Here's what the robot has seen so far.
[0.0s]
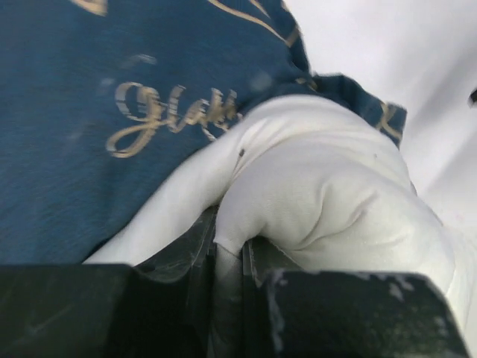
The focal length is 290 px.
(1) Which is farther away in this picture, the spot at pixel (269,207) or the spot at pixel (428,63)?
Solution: The spot at pixel (428,63)
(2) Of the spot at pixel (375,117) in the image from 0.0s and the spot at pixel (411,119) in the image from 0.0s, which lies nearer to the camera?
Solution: The spot at pixel (375,117) in the image from 0.0s
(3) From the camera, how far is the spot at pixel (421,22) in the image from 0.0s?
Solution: Around 0.371m
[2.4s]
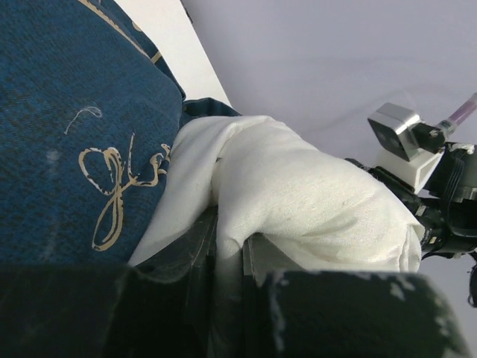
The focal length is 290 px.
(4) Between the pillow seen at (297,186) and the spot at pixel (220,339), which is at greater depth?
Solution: The pillow seen at (297,186)
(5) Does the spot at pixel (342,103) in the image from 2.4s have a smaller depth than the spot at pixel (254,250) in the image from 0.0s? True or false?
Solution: False
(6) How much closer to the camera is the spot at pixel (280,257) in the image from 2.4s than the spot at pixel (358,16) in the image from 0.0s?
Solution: 0.274m
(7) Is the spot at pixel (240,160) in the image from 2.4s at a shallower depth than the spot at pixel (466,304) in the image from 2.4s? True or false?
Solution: True
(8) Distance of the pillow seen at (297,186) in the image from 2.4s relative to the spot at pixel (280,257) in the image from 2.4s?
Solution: Around 0.033m
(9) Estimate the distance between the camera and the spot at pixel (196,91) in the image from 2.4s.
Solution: Around 0.446m
